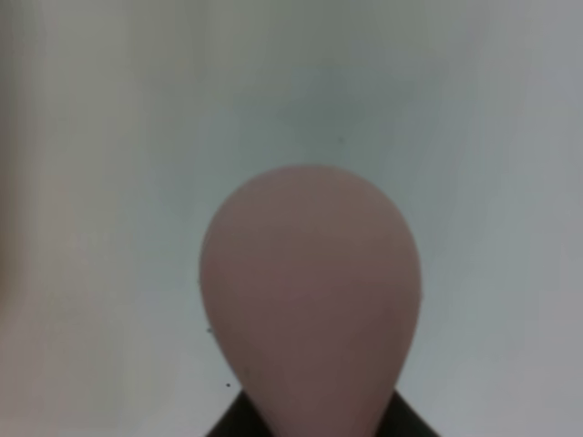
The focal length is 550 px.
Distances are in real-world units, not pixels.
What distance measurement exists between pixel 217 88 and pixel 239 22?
0.122ft

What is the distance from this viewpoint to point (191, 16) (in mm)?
301

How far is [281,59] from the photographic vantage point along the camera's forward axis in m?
0.304

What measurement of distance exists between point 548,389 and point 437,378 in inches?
2.57

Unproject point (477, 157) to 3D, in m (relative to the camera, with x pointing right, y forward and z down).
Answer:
(0.103, 0.311, -0.034)

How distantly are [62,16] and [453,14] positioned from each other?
21.0cm

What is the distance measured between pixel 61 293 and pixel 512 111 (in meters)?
0.269

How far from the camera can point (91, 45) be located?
300mm

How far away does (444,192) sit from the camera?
31.2cm

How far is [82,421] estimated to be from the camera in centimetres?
31.8

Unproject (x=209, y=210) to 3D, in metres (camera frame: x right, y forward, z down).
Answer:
(-0.046, 0.308, -0.005)

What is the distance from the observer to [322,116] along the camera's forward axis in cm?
30.7

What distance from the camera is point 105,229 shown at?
1.010 feet

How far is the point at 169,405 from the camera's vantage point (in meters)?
0.318

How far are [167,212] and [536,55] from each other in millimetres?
221

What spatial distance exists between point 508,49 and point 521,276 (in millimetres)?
126

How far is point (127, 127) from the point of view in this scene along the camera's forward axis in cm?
30.4

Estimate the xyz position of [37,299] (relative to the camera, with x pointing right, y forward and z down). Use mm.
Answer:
(-142, 310, 44)
